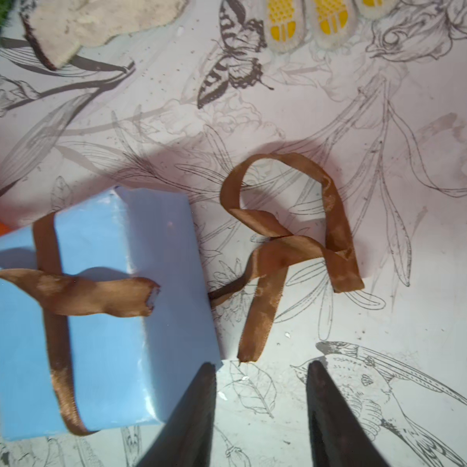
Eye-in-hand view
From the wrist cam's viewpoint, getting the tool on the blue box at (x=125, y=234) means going up.
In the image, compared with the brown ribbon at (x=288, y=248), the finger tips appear lower.
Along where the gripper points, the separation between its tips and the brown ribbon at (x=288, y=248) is 11 cm.
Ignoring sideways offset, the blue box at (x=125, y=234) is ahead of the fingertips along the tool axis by 7 cm.
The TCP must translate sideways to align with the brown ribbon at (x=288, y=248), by 2 cm right.
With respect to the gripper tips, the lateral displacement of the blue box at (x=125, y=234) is 8 cm left.
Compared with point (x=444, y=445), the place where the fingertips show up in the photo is higher.
